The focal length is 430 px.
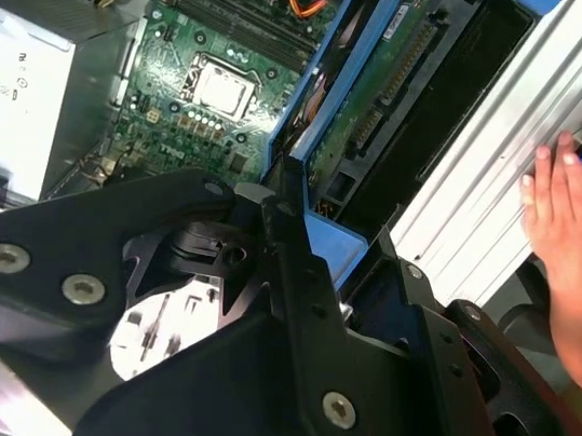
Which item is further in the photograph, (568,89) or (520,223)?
(520,223)

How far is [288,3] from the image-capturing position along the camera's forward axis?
38.4 cm

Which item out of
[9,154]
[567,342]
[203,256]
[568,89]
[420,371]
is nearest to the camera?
[420,371]

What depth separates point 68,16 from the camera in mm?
321

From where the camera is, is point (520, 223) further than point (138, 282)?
Yes

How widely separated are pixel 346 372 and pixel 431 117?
0.08 meters

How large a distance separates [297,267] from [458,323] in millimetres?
55

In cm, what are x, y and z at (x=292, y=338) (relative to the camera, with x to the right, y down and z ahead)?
(0.0, 2.1, 7.5)

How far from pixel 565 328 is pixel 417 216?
11.88 inches

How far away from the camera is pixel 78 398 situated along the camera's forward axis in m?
0.07

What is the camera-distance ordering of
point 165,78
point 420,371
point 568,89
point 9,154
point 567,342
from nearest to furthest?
1. point 420,371
2. point 9,154
3. point 165,78
4. point 568,89
5. point 567,342

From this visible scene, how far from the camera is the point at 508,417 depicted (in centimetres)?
10.0

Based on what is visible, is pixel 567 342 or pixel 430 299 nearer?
pixel 430 299

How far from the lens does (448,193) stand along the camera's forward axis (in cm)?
52.8

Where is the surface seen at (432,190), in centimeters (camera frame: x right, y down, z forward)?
(17.5, -3.4, 52.4)

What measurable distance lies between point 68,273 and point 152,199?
1.20 inches

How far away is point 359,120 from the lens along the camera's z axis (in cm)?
12.7

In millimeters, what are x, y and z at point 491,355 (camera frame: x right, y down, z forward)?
(52, 36, 109)

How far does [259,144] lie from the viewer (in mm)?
469

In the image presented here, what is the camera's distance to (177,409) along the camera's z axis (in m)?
0.06

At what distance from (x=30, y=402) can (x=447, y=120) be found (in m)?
0.12

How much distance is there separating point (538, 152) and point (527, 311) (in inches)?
13.52

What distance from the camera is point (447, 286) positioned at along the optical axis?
0.60 m
